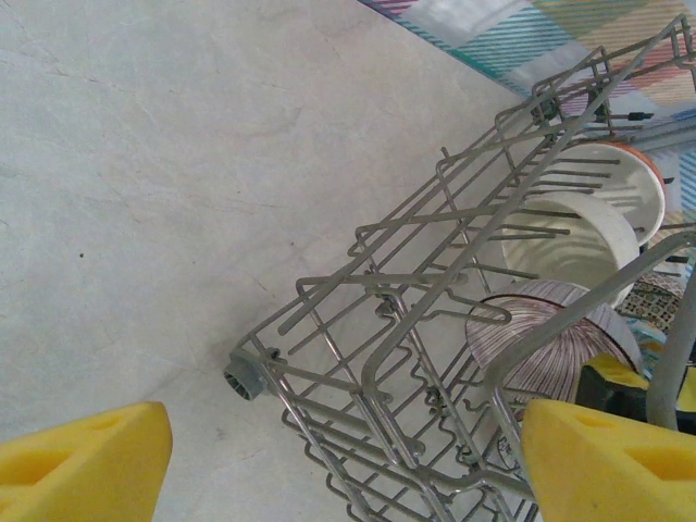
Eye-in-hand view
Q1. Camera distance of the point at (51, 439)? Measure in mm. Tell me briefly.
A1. Roughly 72 millimeters from the viewpoint.

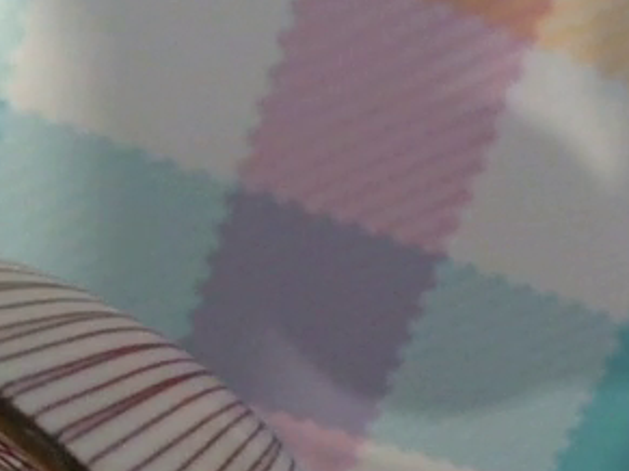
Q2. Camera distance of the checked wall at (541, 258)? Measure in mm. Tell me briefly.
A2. Roughly 347 millimeters from the viewpoint.

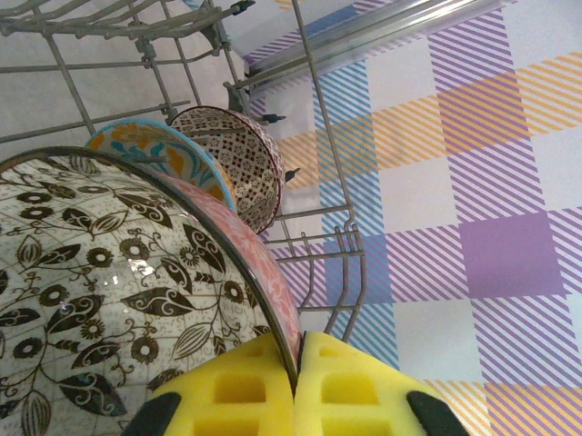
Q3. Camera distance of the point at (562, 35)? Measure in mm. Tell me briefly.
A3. Roughly 405 millimeters from the viewpoint.

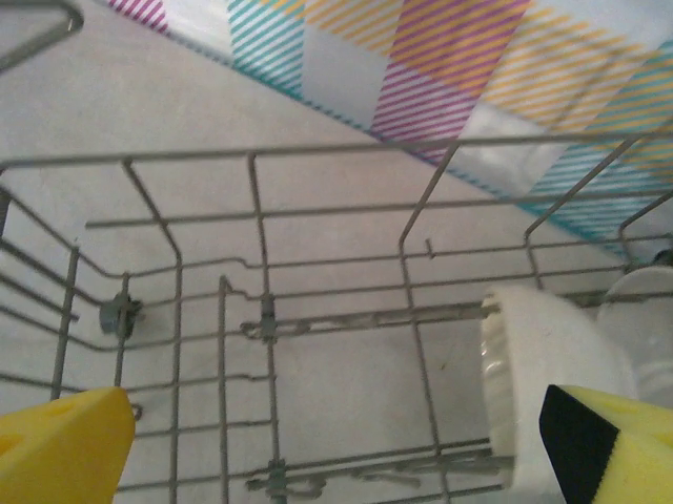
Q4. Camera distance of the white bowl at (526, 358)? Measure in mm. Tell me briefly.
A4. Roughly 196 millimeters from the viewpoint.

